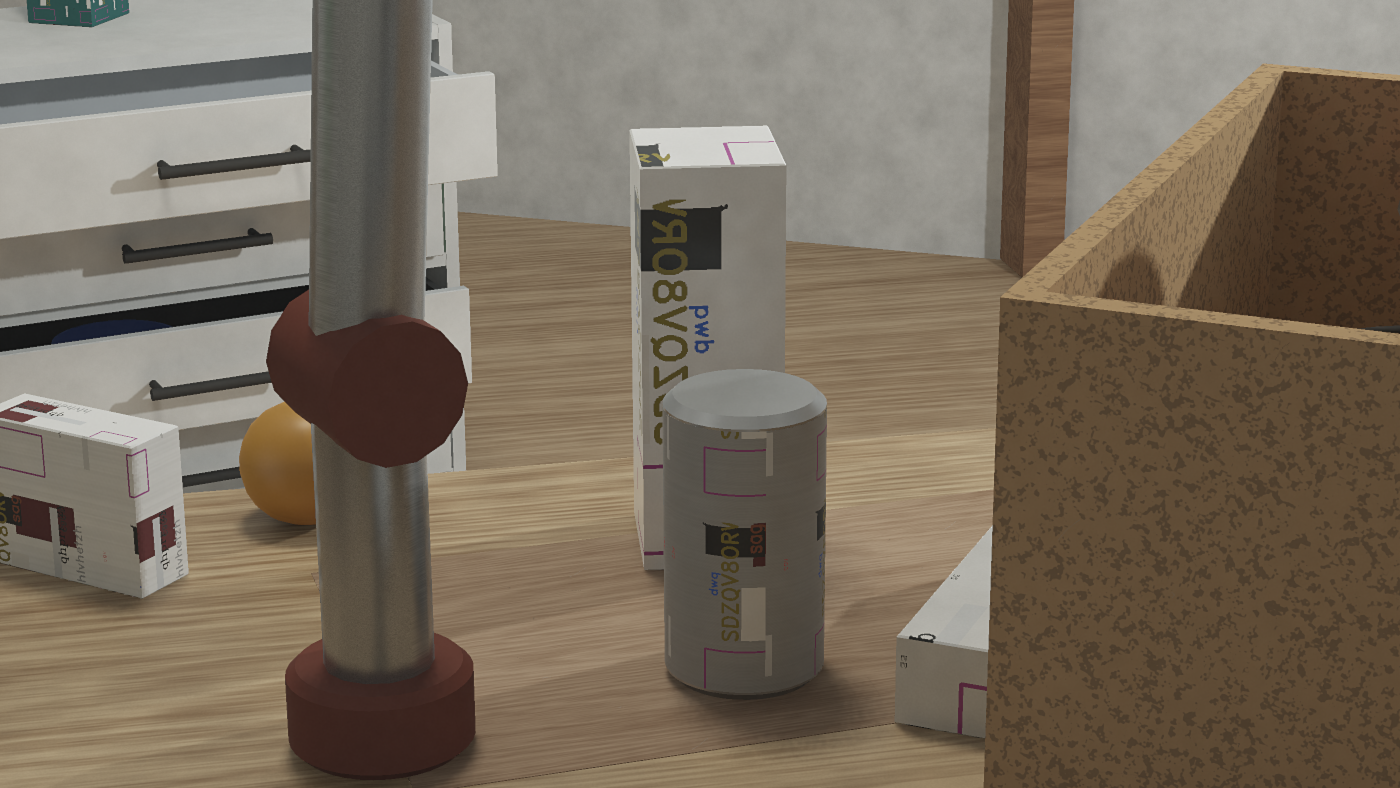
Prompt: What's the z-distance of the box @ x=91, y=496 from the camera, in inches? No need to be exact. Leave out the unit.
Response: 48

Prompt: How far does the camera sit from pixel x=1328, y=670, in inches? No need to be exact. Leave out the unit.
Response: 35

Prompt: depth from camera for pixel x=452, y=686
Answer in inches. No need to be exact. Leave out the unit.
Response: 41

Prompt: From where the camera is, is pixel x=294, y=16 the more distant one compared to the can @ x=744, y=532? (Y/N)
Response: Y

